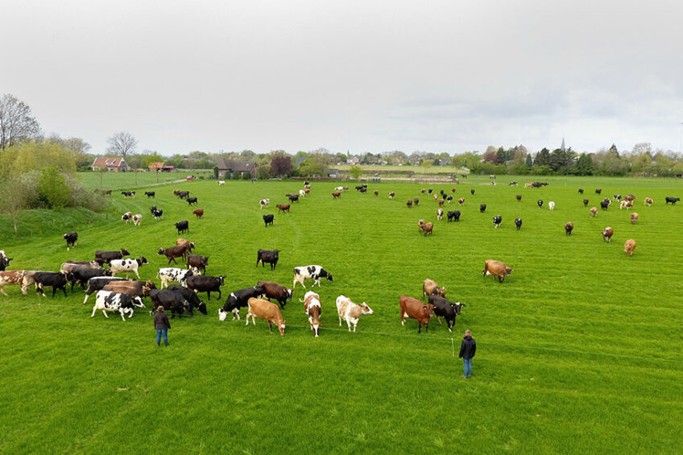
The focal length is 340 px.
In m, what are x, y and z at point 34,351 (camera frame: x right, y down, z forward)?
(-10.70, 4.32, 11.91)

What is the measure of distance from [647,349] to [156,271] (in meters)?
23.6

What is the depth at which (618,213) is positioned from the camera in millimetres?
39719

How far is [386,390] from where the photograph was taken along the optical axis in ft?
33.5

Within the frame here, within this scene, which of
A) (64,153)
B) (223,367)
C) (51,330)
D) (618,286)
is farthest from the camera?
(64,153)

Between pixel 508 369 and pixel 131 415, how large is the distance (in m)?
11.2

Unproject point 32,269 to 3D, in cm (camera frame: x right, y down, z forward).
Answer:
(-1854, 251, 2055)

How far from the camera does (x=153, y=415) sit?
9.12 meters

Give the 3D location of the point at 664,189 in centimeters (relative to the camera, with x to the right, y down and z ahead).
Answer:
(6023, -707, 6391)

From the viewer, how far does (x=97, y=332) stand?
1327 cm

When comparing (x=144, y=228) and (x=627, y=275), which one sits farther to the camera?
(x=144, y=228)

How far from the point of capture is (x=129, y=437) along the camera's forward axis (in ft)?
27.6

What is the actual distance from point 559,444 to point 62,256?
28.4 metres

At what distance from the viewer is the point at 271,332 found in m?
13.5

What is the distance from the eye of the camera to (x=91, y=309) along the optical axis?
15.3 metres

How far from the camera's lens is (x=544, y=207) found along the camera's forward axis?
45594 millimetres

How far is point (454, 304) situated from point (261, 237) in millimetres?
18840

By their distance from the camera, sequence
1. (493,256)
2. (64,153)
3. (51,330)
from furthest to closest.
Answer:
(64,153), (493,256), (51,330)

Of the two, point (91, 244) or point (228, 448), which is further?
point (91, 244)

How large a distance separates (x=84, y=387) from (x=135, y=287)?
19.2ft

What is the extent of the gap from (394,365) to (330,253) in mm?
13667

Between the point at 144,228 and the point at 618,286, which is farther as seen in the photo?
the point at 144,228

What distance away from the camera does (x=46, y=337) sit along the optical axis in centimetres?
1286
